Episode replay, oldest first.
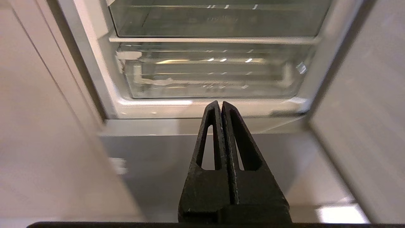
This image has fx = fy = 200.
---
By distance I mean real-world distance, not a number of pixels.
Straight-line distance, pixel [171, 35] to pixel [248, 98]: 24.2 cm.
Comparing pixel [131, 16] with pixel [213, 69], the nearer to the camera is pixel [131, 16].
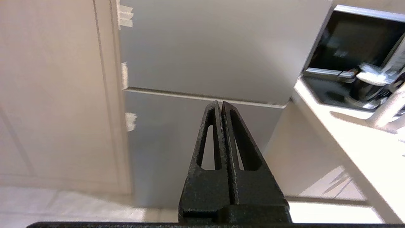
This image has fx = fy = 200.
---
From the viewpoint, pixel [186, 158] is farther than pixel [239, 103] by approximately 16.8 cm.
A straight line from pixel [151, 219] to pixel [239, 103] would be 77.5 cm long.
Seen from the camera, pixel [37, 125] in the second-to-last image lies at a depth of 53.0 cm.
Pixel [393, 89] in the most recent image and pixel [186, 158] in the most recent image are 78.8 cm apart.
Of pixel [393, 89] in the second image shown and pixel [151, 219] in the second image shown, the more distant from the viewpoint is pixel [151, 219] in the second image shown.
